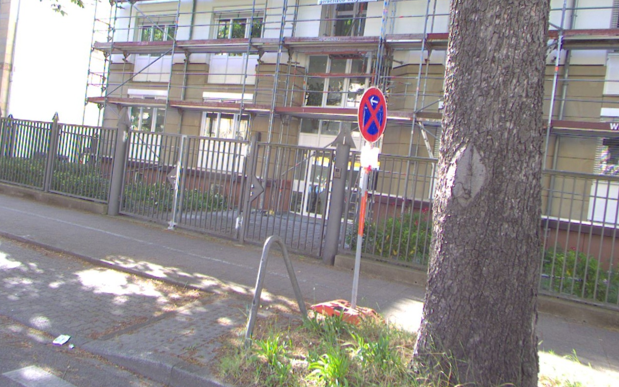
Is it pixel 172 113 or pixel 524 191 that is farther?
pixel 172 113

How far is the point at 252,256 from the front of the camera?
852 cm

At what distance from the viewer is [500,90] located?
10.7ft

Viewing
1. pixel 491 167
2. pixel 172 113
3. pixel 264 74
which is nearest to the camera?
pixel 491 167

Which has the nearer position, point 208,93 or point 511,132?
point 511,132

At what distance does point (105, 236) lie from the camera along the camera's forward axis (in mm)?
8342

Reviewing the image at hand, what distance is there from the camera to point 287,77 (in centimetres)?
1527

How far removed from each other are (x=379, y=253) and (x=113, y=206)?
6.10 metres

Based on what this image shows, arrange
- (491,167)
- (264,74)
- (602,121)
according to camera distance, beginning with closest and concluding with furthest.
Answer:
(491,167) → (602,121) → (264,74)

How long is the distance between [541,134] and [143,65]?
17902 millimetres

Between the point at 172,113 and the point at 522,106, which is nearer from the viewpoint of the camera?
the point at 522,106

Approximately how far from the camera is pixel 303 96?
15.9 metres

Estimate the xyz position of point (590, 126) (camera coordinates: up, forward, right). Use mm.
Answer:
(1421, 11240, 6211)

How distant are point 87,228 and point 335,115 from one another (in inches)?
295

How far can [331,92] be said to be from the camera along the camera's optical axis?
16.7 meters

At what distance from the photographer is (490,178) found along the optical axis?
3.28 m

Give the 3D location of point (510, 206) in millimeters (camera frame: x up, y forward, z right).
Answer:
(-77, 3274, 1303)

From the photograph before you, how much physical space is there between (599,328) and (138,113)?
17662 millimetres

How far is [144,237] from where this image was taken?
29.0 ft

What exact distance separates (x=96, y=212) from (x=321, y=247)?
5.25 metres

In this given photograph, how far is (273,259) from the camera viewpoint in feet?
27.6

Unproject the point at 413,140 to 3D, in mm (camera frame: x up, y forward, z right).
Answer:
(1395, 13531, 2832)

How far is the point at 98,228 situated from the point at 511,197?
26.3 feet
